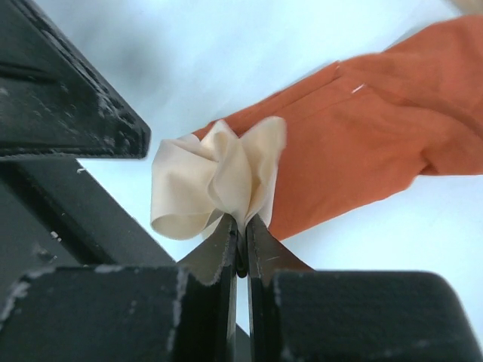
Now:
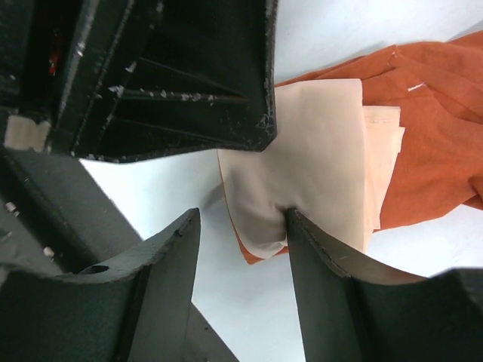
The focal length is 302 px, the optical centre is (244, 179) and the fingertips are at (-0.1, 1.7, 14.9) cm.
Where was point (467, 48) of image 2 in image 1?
[396, 54]
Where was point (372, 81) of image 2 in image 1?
[322, 90]
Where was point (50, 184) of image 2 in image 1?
[82, 214]
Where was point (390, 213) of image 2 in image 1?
[363, 190]
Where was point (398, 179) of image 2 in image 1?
[362, 162]
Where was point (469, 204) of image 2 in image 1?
[425, 173]
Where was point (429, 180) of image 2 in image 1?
[386, 159]
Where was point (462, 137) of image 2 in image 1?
[403, 120]
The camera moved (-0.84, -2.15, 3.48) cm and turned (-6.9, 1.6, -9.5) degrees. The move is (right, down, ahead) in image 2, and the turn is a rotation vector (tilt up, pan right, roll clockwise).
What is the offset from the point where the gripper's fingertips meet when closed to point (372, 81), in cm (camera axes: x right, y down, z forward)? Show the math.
Match in image 1: (322, 90)
Lens distortion: small
With the camera's turn undone = (322, 90) rotated by (6.9, -1.6, 9.5) degrees = (333, 64)
Shift in x = 333 - 372 = -39 px
Pixels from centre = 333 - 244 = 89 px
Depth = (focal length * move right - pixels from centre * move ahead) / shift = (302 * (-0.84) - 89 * 3.48) / (-39) = (-253.68 - 309.72) / (-39) = -563.4 / (-39) = 14.4 cm
Right of the camera = (x - centre x) * depth / focal length = (372 - 244) * 14.4 / 302 = 6.1 cm
Down from the camera = (y - centre y) * depth / focal length = (81 - 179) * 14.4 / 302 = -4.7 cm
Offset = (right, down, depth) - fingertips = (6.1, -4.7, 14.4) - (-0.1, 1.7, 14.9) = (6.2, -6.4, -0.5) cm
Between the fingers? no
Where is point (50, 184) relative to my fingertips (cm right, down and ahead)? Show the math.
Match in image 1: (82, 214)
Lens distortion: small
With the camera's turn undone = (82, 214) rotated by (6.9, -1.6, 9.5) degrees = (71, 150)
Shift in y = 150 - 184 = -34 px
Pixels from centre = 150 - 179 = -29 px
Depth = (focal length * move down - pixels from centre * move ahead) / shift = (302 * (-2.15) - (-29) * 3.48) / (-34) = (-649.3 - (-100.92)) / (-34) = -548.38 / (-34) = 16.1 cm
Right of the camera ~ -10.5 cm
Down from the camera ~ 0.3 cm
Offset = (right, down, depth) - fingertips = (-10.5, 0.3, 16.1) - (-0.1, 1.7, 14.9) = (-10.4, -1.4, 1.2) cm
Between the fingers? no
